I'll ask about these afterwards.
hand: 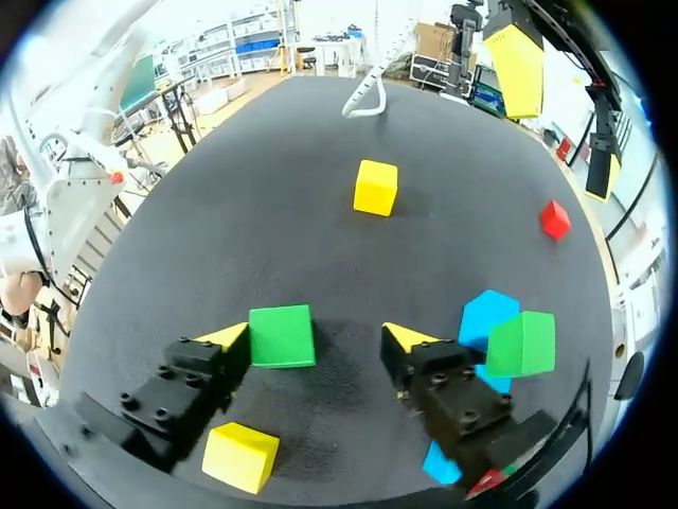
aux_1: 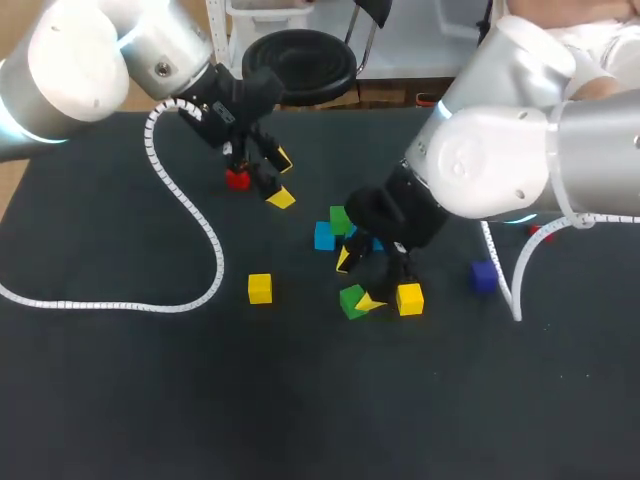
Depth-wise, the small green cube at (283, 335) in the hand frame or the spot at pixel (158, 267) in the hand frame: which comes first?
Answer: the small green cube at (283, 335) in the hand frame
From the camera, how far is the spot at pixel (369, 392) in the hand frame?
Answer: around 4.2 inches
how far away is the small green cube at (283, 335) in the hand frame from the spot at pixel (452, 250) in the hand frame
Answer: around 5.5 inches
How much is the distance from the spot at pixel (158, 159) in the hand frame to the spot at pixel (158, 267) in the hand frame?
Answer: around 90.7 inches
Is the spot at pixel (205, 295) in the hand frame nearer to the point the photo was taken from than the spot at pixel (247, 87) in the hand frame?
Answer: yes
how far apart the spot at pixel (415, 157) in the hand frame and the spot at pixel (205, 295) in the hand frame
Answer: around 9.6 inches
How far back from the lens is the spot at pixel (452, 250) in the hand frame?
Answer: around 6.2 inches
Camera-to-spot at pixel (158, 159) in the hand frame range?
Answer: around 65.1 inches
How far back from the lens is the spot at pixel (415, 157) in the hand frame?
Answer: around 8.8 inches
